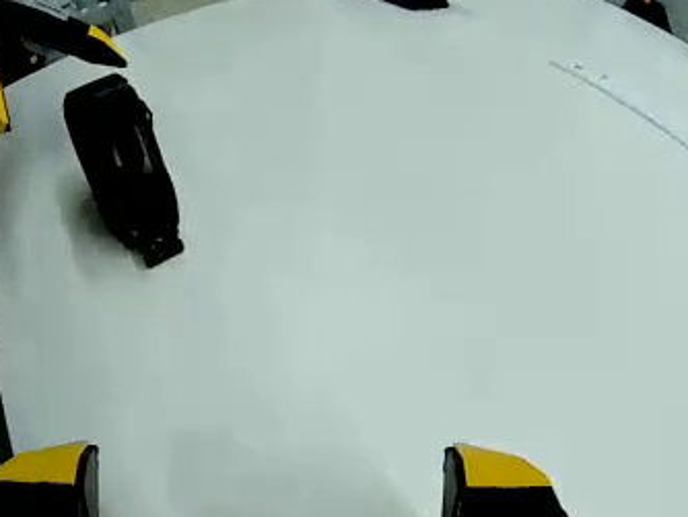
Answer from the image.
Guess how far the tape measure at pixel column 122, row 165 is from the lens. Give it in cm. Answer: 21.0 centimeters
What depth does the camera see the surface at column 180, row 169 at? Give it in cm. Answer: 28.1 centimeters
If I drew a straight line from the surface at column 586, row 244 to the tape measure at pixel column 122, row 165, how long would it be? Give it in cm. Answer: 27.9 centimeters
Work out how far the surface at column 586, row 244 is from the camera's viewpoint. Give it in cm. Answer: 24.8 centimeters
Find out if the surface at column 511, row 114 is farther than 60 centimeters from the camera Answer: no
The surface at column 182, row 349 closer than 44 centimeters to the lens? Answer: yes
